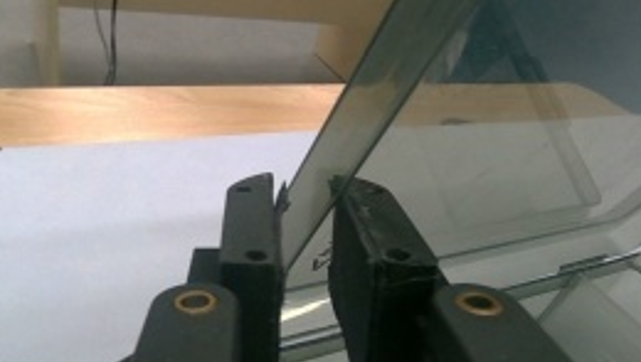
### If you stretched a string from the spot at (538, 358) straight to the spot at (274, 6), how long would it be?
Approximately 164.1 cm

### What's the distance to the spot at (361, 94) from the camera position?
Approximately 9.7 cm

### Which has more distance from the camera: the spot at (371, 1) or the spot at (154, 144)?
The spot at (371, 1)

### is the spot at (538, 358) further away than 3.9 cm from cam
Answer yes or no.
Yes

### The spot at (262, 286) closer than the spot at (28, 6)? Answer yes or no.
Yes

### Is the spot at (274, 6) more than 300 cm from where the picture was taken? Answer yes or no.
No

